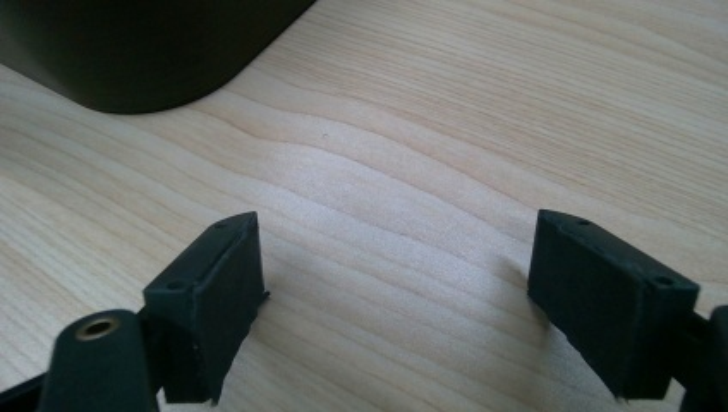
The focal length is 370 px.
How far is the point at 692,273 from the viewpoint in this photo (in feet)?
0.346

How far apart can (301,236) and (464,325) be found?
0.052 m

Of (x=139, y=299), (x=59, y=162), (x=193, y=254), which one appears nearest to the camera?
(x=193, y=254)

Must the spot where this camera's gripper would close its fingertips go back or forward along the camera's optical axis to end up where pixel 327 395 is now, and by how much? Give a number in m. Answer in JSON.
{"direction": "back", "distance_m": 0.022}

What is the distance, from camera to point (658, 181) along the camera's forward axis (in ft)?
0.396

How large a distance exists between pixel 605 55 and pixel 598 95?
2.4cm

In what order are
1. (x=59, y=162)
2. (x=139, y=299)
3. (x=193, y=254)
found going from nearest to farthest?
1. (x=193, y=254)
2. (x=139, y=299)
3. (x=59, y=162)

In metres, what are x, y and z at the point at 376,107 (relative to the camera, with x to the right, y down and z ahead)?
(0.005, -0.036, 0.137)

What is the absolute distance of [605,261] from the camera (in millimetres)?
66

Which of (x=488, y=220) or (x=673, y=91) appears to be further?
(x=673, y=91)

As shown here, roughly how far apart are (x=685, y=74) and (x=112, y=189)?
0.214 metres

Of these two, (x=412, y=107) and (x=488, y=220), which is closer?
(x=488, y=220)

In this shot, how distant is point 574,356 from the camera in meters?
0.095

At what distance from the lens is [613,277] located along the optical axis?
0.064m

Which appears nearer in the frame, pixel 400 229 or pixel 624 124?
pixel 400 229

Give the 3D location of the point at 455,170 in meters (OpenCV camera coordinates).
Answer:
(0.030, -0.011, 0.123)

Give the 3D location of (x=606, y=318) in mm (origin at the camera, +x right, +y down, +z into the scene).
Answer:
(44, 20, 67)

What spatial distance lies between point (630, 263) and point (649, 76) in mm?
121

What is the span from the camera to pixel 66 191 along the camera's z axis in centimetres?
11.9

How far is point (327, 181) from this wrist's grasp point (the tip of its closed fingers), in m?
0.027

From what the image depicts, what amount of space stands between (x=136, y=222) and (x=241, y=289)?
0.061m

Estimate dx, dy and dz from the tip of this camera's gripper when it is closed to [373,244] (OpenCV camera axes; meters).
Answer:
(-0.006, 0.005, -0.002)

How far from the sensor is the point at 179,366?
0.197ft

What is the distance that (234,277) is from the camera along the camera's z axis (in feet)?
0.236

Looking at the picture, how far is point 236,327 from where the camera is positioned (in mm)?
73

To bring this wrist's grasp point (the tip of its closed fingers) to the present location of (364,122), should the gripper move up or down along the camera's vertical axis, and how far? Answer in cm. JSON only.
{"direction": "up", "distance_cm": 3.6}

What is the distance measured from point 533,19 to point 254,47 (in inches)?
4.72
